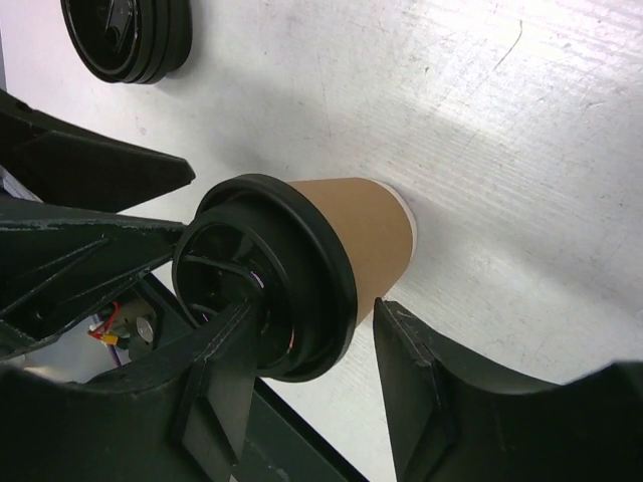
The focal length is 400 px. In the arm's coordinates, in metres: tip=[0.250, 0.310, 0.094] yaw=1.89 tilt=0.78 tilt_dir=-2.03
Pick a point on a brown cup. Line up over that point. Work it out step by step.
Brown cup: pixel (369, 216)
Going straight down, the gripper lands at: (311, 289)
Error right in the image ≈ 0.001 m
Error up in the image ≈ 0.020 m
Image right, in the arm's axes = (cos(yaw), sin(yaw)) = (cos(1.89), sin(1.89)) = (-0.314, 0.949)
Image up, in the arm's axes = (-sin(yaw), cos(yaw)) = (-0.949, -0.314)
Move = error right * image right + error up * image up = 0.001 * (-0.314, 0.949) + 0.020 * (-0.949, -0.314) = (-0.019, -0.005) m
New position = tip + move = (0.250, 0.310) + (-0.019, -0.005) = (0.231, 0.305) m
Distance to move = sqrt((-0.019)^2 + (-0.005)^2) = 0.01965 m
Lined up already (within 0.02 m)? 0.01965 < 0.02, so yes
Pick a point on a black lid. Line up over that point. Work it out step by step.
Black lid: pixel (128, 40)
Going straight down, the gripper lands at: (311, 289)
Error right in the image ≈ -0.199 m
Error up in the image ≈ 0.104 m
Image right, in the arm's axes = (cos(yaw), sin(yaw)) = (cos(1.89), sin(1.89)) = (-0.314, 0.949)
Image up, in the arm's axes = (-sin(yaw), cos(yaw)) = (-0.949, -0.314)
Move = error right * image right + error up * image up = -0.199 * (-0.314, 0.949) + 0.104 * (-0.949, -0.314) = (-0.036, -0.222) m
New position = tip + move = (0.250, 0.310) + (-0.036, -0.222) = (0.214, 0.088) m
Distance to move = sqrt((-0.036)^2 + (-0.222)^2) = 0.225 m
Lined up already (within 0.02 m)? 0.225 >= 0.02, so no
